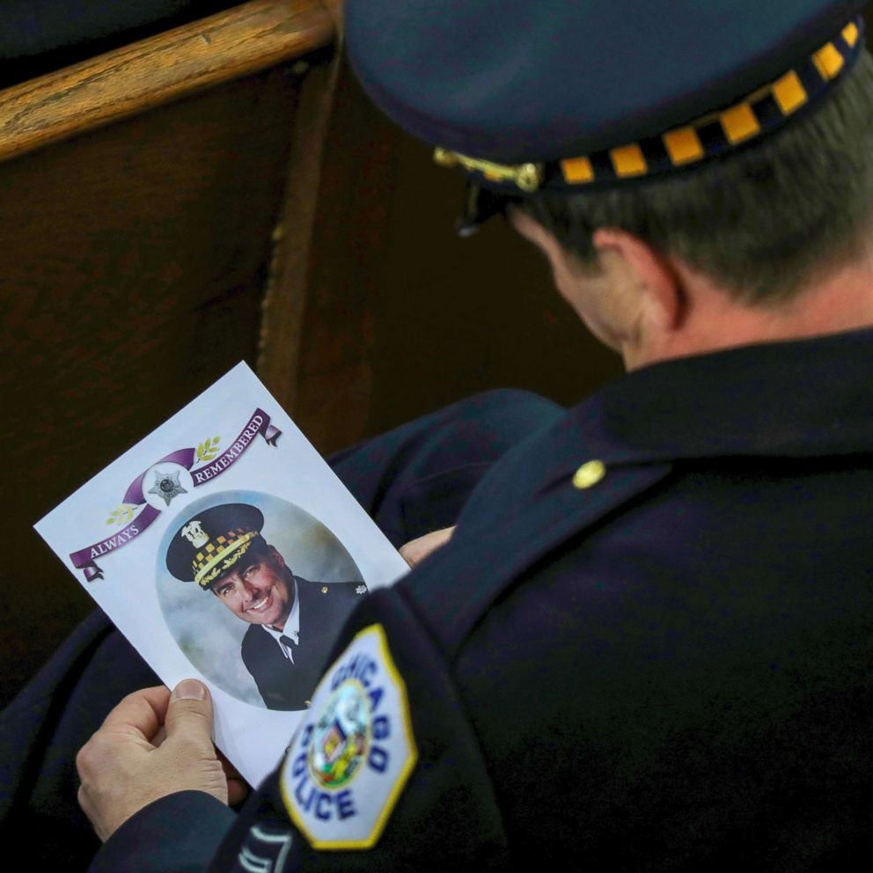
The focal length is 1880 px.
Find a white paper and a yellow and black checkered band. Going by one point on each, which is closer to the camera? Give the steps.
White paper: at (183, 490), depth ≈ 112.7 cm
Yellow and black checkered band: at (684, 136), depth ≈ 83.5 cm
Comparison: 83.5 < 112.7
Closer to the camera: yellow and black checkered band
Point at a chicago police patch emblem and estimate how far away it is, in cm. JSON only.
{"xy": [351, 750], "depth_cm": 86.4}
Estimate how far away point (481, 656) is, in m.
0.849
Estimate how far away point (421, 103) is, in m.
0.875
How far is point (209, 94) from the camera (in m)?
1.121
